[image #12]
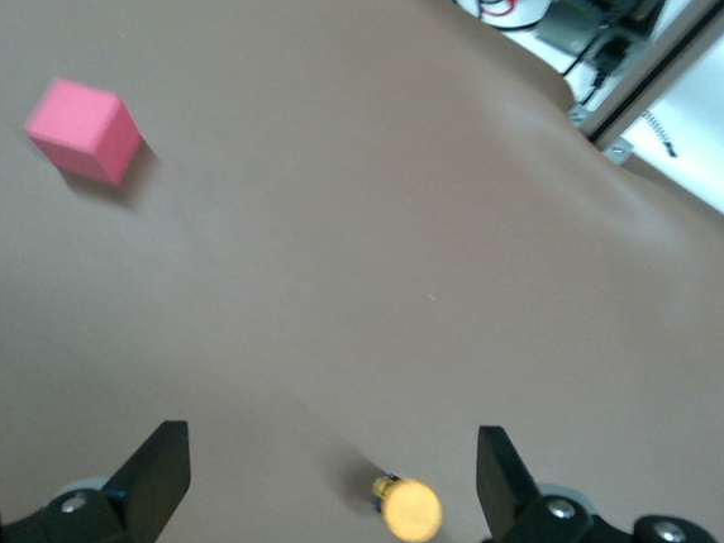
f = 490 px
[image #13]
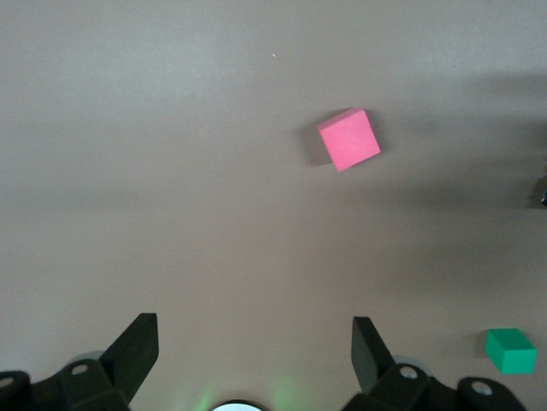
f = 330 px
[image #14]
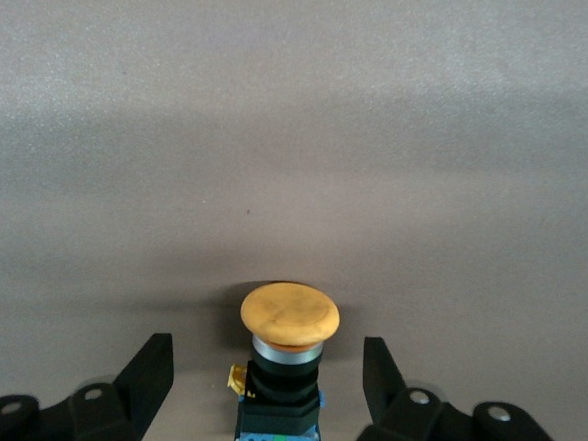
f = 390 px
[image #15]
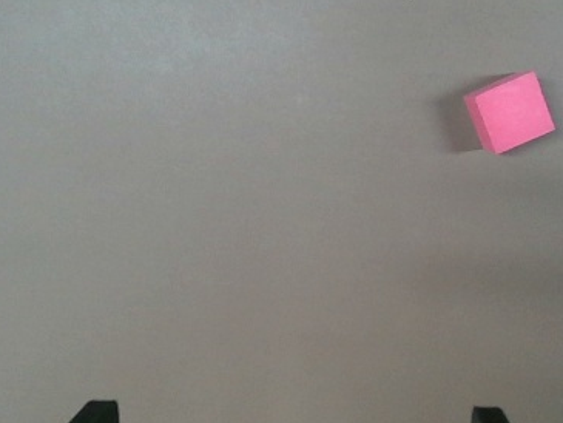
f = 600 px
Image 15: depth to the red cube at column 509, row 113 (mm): 543
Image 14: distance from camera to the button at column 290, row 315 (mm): 147
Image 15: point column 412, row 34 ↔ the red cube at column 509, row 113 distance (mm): 130
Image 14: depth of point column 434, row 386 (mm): 187
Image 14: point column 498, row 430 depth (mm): 95
